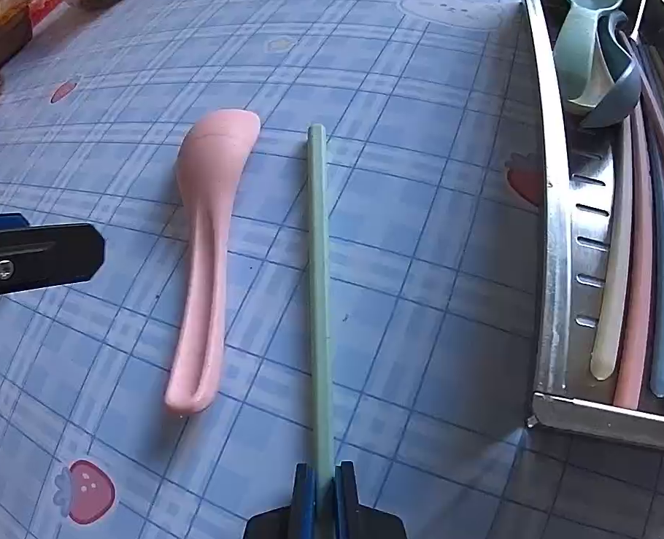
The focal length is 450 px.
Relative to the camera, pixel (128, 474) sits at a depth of 13.2 centimeters.
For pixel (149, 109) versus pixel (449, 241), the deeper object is pixel (149, 109).
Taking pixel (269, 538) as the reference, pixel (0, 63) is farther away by 29.3 centimeters.
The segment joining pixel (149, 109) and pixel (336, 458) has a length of 21.5 centimeters.
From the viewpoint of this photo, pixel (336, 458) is 12.5 centimeters away.
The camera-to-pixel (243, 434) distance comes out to 13.4 centimeters.
